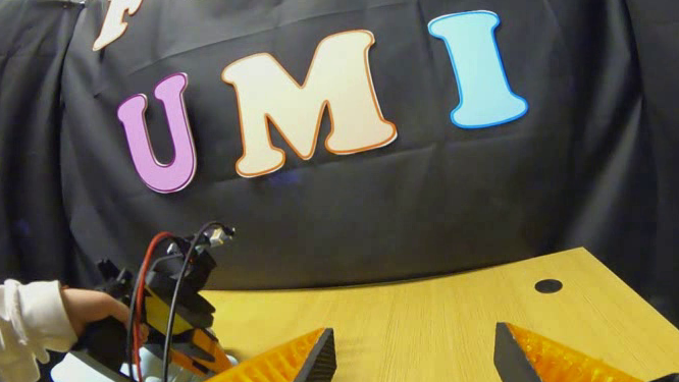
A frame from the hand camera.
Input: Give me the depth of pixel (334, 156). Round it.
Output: 72 cm.
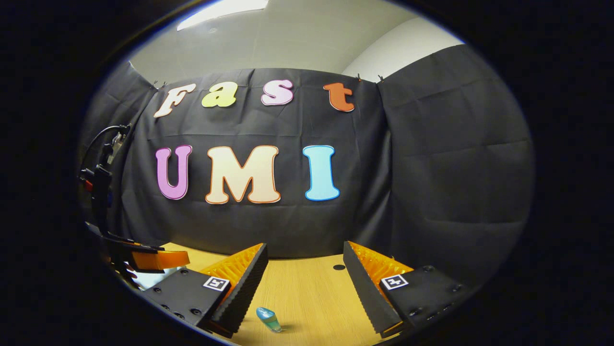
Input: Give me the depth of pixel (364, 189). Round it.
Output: 82 cm.
